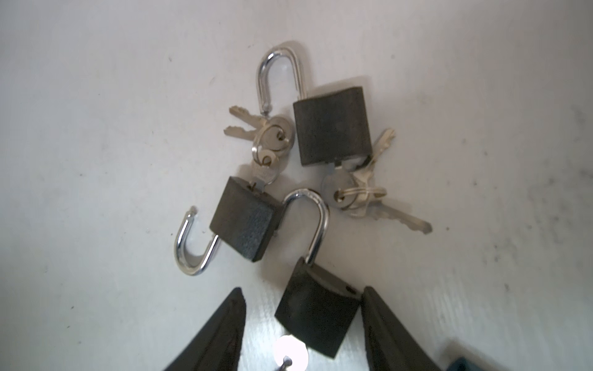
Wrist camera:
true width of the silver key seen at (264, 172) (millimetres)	15
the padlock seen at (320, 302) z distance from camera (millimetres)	91
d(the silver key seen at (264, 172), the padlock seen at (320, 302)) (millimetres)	63
